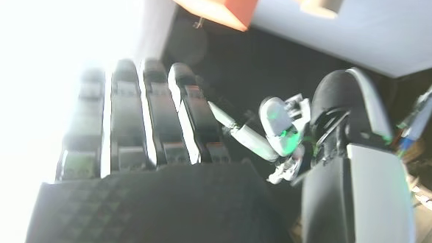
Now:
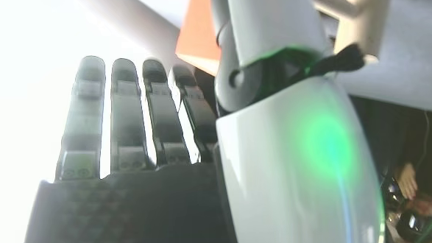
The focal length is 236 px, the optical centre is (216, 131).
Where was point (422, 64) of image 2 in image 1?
[387, 29]
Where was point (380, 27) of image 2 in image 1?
out of view
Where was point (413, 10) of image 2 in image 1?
out of view
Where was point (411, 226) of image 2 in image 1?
hidden
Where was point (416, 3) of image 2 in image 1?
out of view
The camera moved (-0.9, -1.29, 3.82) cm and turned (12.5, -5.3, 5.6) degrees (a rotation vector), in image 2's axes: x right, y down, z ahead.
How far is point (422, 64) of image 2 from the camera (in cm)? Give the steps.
Same point in image 1: (387, 29)
Lens distortion: too large to triangulate
Depth by eye ≈ 33.9 cm
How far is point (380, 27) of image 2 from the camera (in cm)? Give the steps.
Same point in image 1: out of view, so can't triangulate
Depth by eye ≈ 19.5 cm
